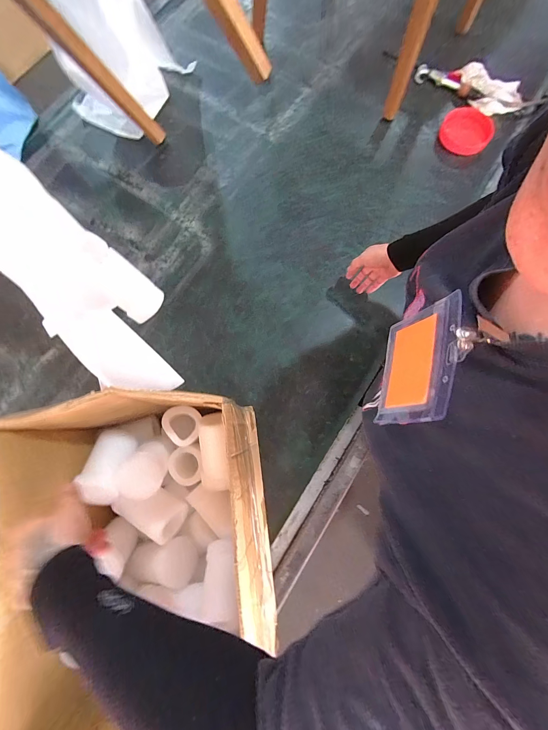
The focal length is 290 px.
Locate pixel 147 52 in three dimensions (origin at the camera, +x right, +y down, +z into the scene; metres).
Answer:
(-0.347, -0.857, 0.793)

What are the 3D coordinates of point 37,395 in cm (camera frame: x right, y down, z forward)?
(-57.8, 7.5, 70.8)

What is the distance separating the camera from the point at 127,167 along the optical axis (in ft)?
2.692

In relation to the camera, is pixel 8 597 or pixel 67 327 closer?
pixel 8 597

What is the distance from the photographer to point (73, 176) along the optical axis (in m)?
0.842

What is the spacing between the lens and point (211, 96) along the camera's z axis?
0.881m

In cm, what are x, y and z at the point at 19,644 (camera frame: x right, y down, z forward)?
(-28.0, 30.7, 31.8)

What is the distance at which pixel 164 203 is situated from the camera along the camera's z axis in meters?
0.805

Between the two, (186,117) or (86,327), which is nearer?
(86,327)

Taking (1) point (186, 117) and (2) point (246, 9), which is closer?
(1) point (186, 117)

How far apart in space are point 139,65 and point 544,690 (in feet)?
4.226

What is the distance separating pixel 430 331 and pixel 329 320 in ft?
1.648

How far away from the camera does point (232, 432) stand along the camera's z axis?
13.51 inches

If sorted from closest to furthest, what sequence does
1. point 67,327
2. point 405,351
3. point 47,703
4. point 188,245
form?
point 405,351 → point 47,703 → point 67,327 → point 188,245

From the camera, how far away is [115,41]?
28.96 inches

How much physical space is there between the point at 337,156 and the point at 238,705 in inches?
41.97

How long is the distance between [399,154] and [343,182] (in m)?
0.190

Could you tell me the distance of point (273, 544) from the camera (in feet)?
2.084

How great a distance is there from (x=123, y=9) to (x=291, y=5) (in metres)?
0.632

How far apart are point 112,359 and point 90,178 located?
61.9 centimetres

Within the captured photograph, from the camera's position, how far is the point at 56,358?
723 mm

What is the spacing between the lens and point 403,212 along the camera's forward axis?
788 millimetres

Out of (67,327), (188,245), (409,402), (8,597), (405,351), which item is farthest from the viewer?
(188,245)
